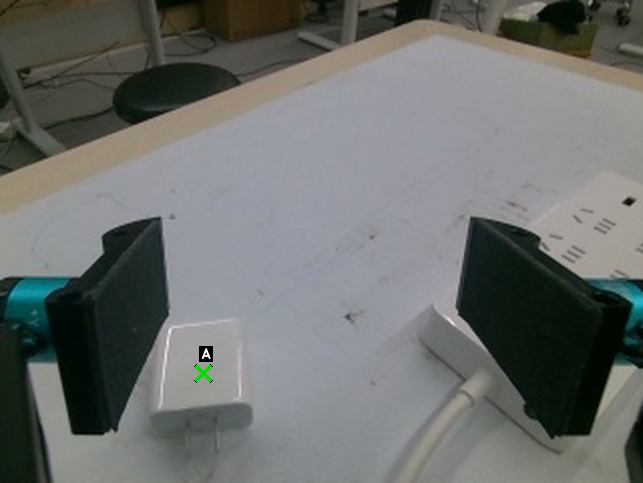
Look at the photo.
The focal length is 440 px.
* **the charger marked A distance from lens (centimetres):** 20.8
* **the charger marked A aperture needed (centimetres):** 4.4
